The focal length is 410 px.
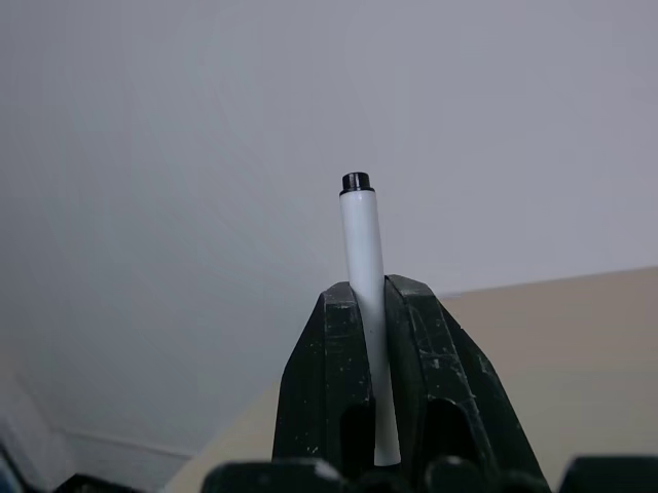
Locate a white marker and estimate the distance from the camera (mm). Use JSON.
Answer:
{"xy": [364, 267], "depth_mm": 91}

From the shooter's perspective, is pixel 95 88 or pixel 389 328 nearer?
pixel 389 328

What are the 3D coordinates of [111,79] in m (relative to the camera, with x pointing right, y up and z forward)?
(-0.415, 0.324, 0.766)

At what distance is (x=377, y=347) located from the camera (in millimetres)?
86

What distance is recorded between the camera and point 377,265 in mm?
91

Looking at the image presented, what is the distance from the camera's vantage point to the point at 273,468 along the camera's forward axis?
51mm

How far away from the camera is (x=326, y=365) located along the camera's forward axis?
6.4 cm

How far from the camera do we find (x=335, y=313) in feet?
0.246

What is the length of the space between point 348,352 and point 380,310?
24 mm

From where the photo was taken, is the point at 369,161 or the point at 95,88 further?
the point at 95,88

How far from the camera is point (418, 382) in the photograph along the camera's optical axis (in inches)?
2.41

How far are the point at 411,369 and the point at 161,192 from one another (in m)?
0.804

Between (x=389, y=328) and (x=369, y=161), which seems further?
(x=369, y=161)

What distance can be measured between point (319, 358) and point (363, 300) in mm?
25

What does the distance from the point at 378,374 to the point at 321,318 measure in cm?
2.1

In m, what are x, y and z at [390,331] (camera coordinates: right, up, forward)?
(0.013, -0.017, 0.084)

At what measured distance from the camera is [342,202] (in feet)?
0.308

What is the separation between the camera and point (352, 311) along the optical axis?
0.075 metres
